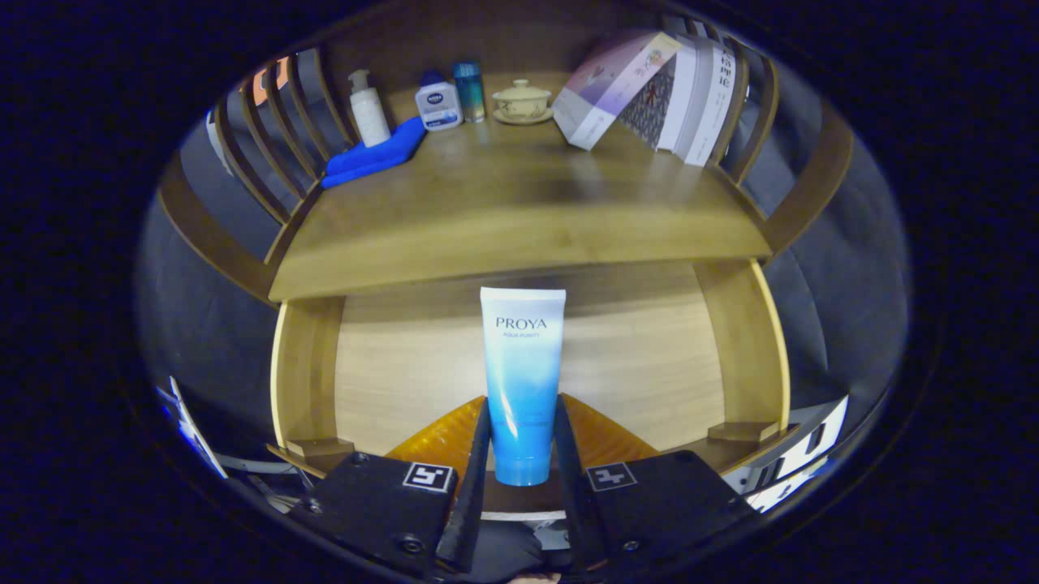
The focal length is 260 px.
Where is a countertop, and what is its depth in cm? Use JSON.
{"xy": [519, 219], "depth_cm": 20.1}
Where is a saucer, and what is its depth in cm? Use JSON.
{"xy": [524, 120], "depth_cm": 28.2}
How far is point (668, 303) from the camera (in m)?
0.28
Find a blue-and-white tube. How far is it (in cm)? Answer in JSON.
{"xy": [522, 381], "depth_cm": 11.5}
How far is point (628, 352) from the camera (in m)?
0.25
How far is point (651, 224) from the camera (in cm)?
19.6
